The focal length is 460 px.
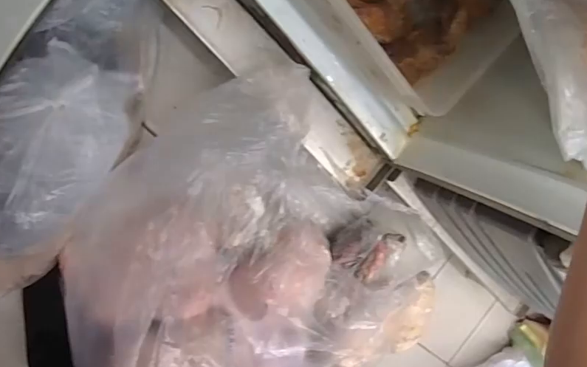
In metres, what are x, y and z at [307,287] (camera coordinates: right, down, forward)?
(0.022, 0.186, 0.814)

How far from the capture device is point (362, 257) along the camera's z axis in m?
0.883

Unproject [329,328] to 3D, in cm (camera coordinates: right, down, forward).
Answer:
(6.5, 28.3, 86.5)

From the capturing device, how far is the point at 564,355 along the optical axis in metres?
0.207

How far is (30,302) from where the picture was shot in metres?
0.666

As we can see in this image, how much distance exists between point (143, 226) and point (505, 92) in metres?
0.481

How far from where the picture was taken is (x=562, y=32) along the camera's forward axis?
29.3cm

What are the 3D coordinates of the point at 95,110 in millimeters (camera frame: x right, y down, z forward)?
(-268, -103, 561)

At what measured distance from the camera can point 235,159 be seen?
555 mm

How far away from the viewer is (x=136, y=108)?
2.140ft

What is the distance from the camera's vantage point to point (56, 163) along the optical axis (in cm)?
55.3

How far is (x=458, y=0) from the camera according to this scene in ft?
1.703

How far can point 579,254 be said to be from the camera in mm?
203
